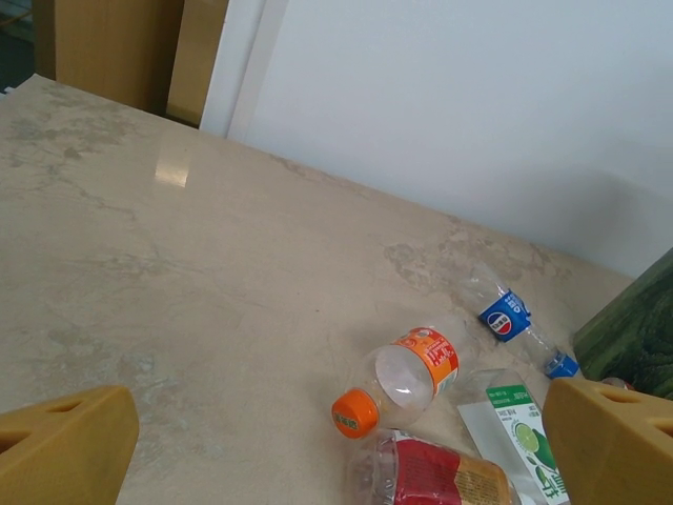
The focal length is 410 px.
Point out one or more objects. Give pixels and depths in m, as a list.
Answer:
- orange-cap bottle (403, 375): 0.315 m
- blue-label bottle (506, 317): 0.454 m

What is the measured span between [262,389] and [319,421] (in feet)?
0.165

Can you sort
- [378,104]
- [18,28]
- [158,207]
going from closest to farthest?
1. [158,207]
2. [378,104]
3. [18,28]

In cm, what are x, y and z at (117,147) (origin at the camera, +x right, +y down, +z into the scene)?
(-23.7, -11.2, 44.8)

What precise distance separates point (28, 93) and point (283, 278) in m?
0.357

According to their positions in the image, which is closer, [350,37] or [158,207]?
[158,207]

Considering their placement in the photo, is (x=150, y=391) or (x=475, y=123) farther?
(x=475, y=123)

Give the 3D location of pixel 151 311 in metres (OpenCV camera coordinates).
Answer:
(-0.143, 0.049, 0.324)

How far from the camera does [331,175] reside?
598 mm

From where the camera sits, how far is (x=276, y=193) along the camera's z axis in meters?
0.510

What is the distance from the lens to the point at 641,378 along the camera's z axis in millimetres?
438

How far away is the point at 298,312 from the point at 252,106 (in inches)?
12.36

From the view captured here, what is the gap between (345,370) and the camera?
1.178 ft

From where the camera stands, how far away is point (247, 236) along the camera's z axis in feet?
1.420

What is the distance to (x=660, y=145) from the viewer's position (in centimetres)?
61.2

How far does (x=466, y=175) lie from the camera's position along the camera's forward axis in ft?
2.098

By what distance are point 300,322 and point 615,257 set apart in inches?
27.04

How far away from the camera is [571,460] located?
0.083m
